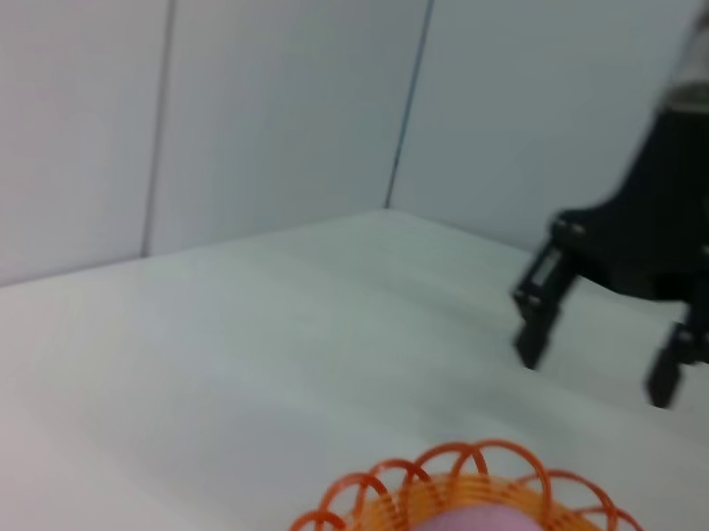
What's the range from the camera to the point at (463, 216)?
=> 0.880m
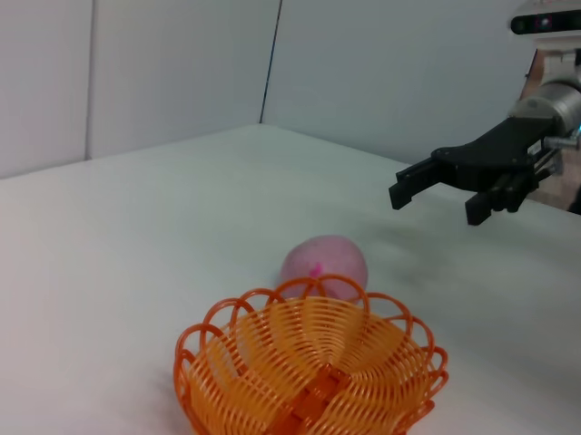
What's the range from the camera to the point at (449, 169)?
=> 0.416m
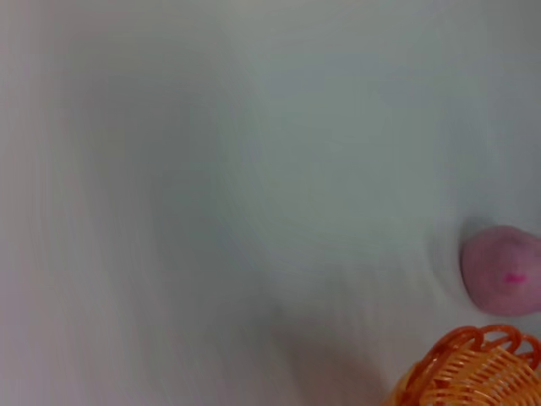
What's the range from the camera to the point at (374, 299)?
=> 0.295m
